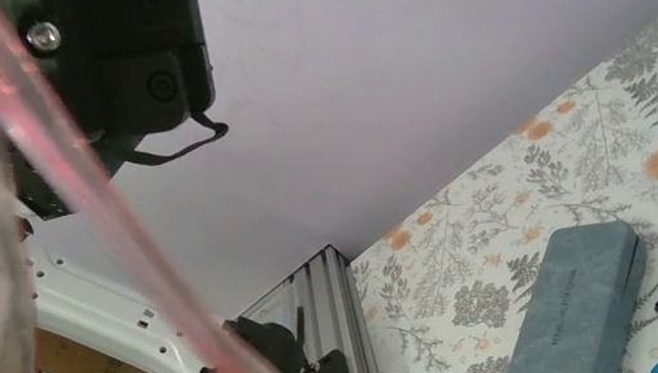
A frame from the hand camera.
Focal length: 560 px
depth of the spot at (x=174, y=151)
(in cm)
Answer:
70.1 cm.
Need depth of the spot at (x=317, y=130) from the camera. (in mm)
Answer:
711 mm.
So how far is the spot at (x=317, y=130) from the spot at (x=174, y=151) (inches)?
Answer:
7.0 in.
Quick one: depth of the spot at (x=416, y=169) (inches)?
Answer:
29.3 in.
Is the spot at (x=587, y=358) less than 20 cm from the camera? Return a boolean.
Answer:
False
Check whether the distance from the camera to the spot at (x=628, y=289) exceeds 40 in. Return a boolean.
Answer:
False
